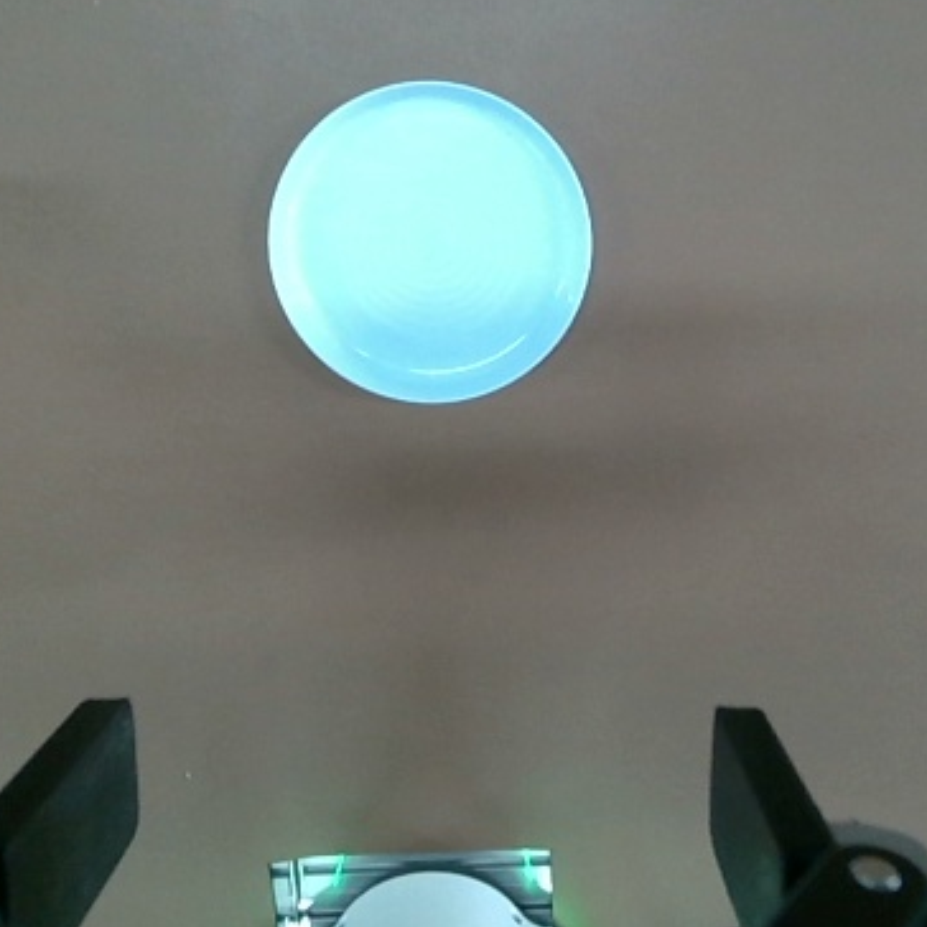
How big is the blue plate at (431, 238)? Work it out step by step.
Physical size ~ 18.5 cm
Edge pixels: (268, 243), (592, 243)
Size in the image = 592 - 268 = 324 px
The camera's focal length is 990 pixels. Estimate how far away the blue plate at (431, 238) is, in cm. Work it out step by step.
Distance from the camera = focal length * physical size / size in the image = 990 * 18.5 / 324 = 56.5 cm
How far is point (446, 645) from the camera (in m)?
0.648
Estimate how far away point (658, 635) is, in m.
0.652
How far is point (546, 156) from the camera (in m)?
0.558
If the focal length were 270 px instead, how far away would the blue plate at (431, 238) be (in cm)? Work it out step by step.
Distance from the camera = focal length * physical size / size in the image = 270 * 18.5 / 324 = 15.4 cm
